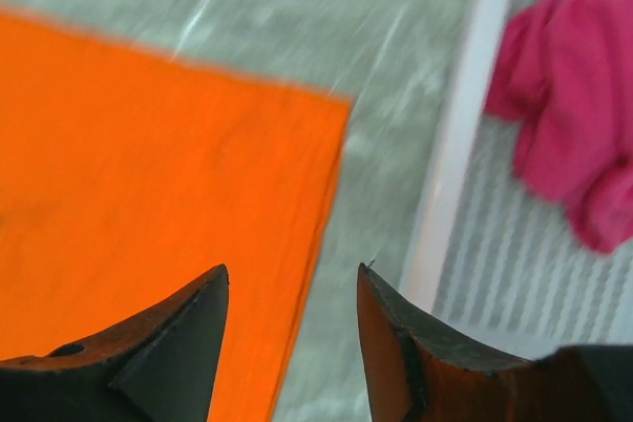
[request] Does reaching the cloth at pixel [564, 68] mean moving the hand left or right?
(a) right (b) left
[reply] (a)
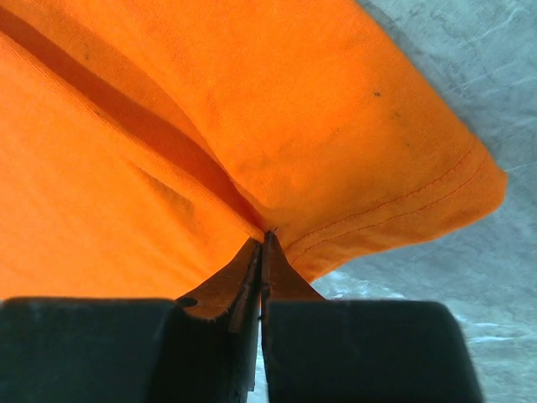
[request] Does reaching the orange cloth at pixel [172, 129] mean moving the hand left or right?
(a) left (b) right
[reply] (a)
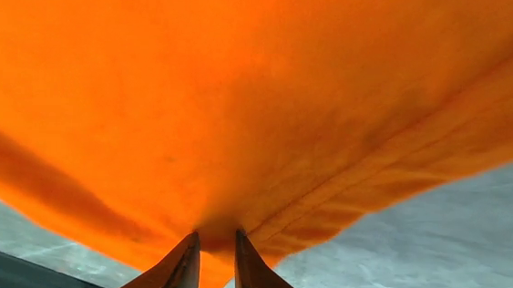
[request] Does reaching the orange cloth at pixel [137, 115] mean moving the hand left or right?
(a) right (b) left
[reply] (b)
